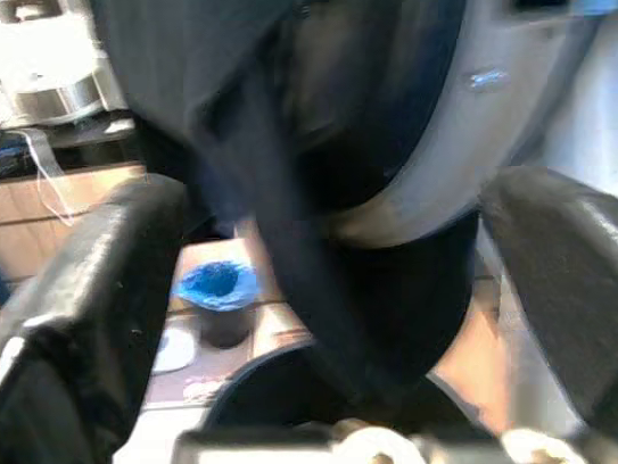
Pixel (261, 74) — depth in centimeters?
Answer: 17.2cm
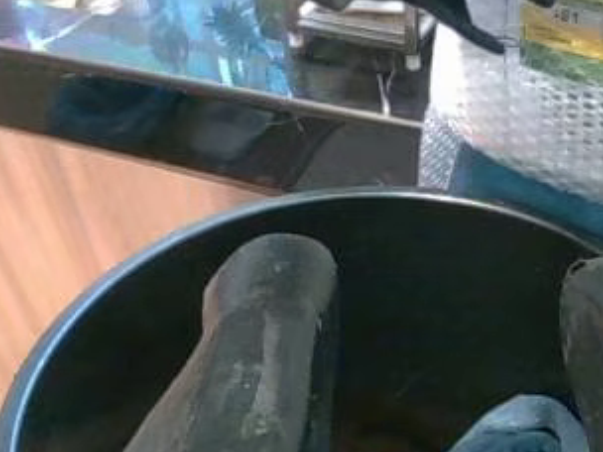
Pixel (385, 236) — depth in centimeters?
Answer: 42.8cm
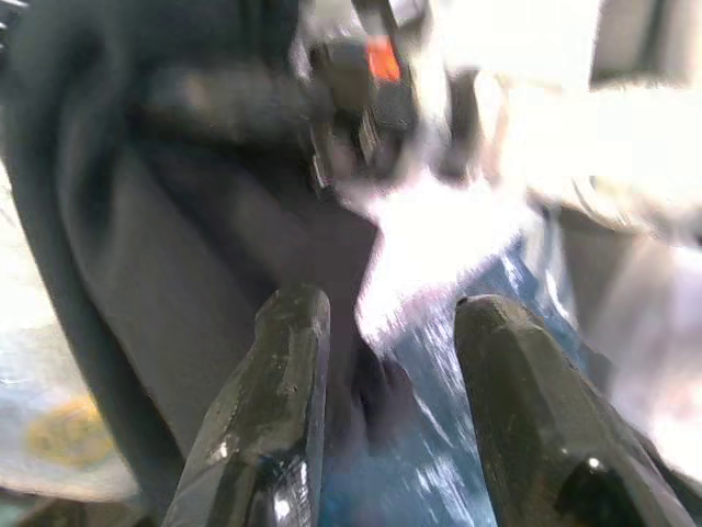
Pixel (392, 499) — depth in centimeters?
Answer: 47.2cm
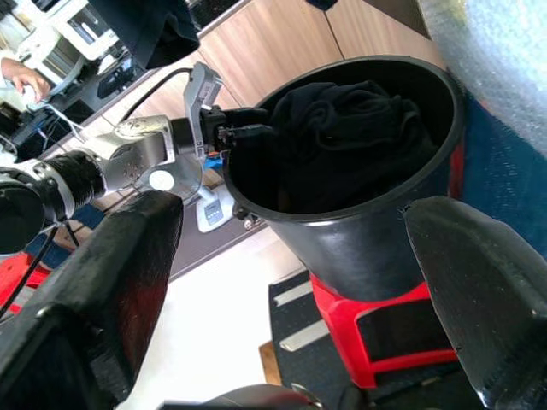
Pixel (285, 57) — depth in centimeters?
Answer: 121.1cm
